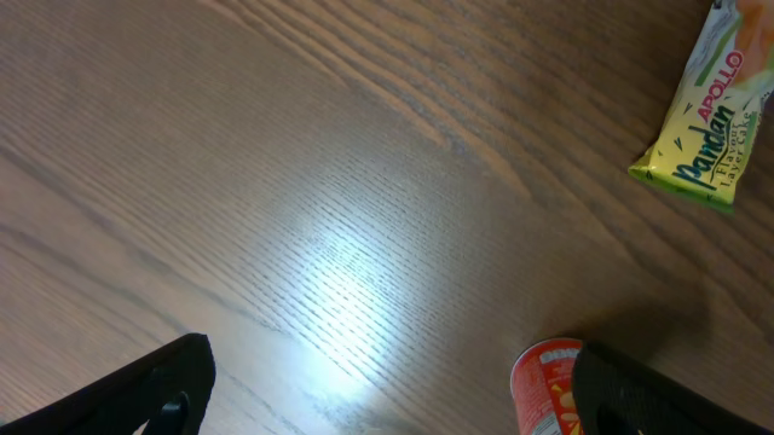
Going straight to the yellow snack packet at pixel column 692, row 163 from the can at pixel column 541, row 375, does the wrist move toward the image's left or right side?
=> right
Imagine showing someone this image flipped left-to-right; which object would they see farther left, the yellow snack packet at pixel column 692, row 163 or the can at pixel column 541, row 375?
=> the yellow snack packet
